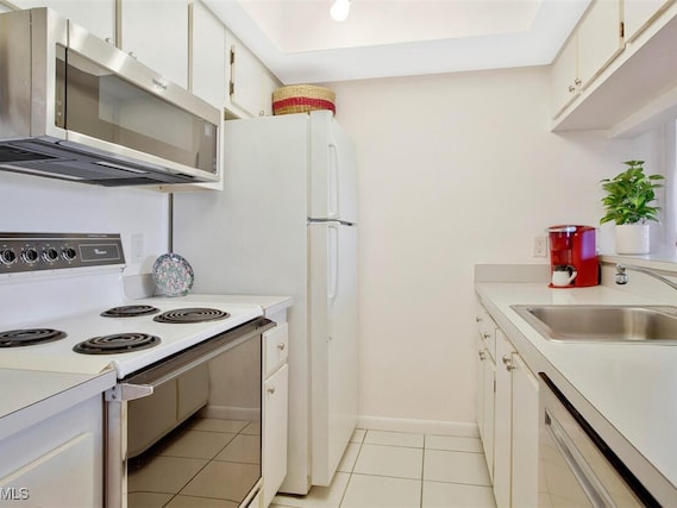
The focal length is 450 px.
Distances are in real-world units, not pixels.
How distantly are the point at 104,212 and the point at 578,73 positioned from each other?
7.04ft

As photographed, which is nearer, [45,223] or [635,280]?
[45,223]

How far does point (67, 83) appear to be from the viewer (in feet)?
3.39

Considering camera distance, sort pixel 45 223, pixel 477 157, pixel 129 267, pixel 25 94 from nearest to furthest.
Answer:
pixel 25 94
pixel 45 223
pixel 129 267
pixel 477 157

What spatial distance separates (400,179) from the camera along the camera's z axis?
2778mm

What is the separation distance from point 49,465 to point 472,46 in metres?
2.46

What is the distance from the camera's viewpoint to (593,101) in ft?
6.78

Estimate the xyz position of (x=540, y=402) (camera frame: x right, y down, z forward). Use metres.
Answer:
(0.48, 0.35, 1.07)

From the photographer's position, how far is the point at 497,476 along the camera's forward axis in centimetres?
173

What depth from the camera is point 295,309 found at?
202 cm

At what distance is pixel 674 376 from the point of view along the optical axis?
876 millimetres

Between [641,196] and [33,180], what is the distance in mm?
2561

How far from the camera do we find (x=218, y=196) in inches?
82.1

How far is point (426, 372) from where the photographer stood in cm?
277

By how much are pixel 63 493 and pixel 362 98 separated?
101 inches

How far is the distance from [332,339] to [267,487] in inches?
26.5

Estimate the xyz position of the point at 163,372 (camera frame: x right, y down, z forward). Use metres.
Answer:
(-0.42, 0.29, 1.07)

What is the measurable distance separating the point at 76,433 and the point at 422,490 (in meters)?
1.71

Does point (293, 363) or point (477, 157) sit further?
point (477, 157)

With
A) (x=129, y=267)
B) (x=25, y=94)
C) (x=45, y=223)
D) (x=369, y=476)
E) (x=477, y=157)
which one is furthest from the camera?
(x=477, y=157)

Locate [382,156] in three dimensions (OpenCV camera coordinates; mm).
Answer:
(273, -609, 2797)

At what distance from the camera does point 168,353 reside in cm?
111
